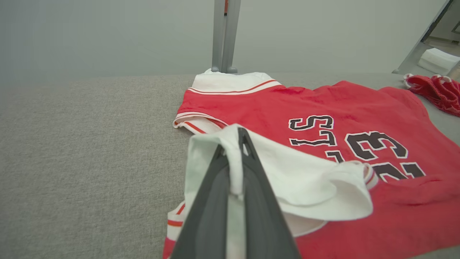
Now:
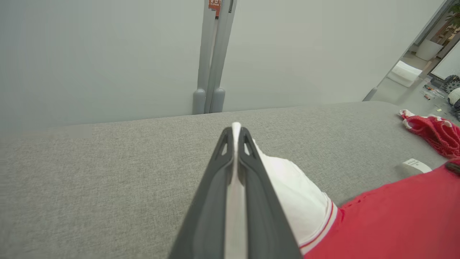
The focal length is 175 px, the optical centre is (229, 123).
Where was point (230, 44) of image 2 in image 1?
[239, 24]
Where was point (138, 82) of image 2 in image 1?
[162, 61]
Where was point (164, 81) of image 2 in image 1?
[183, 60]
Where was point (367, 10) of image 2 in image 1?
out of view
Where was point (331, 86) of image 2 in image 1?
[345, 67]
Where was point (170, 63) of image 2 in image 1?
[188, 43]
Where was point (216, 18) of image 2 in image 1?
out of view
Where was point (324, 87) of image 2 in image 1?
[337, 67]
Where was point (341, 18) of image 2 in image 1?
out of view
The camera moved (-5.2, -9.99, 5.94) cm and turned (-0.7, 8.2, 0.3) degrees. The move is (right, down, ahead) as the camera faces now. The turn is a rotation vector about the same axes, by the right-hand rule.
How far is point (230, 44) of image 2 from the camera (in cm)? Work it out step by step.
Match in image 1: (239, 24)
Lens distortion: small
Without the rotation = (239, 24) rotated by (0.7, -8.2, -0.3) degrees = (213, 21)
Parallax in y = 21 - 44 = -23 px
Pixels from centre = 21 - 123 = -102 px
Depth = (focal length × move down - pixels from centre × move ahead) / parallax = (175 × (-9.99) - (-102) × 5.94) / (-23) = (-1748.25 - (-605.88)) / (-23) = -1142.37 / (-23) = 49.7 cm
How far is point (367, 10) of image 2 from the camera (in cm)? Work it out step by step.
Match in image 1: out of view, so can't triangulate
Estimated depth ≈ 54.8 cm
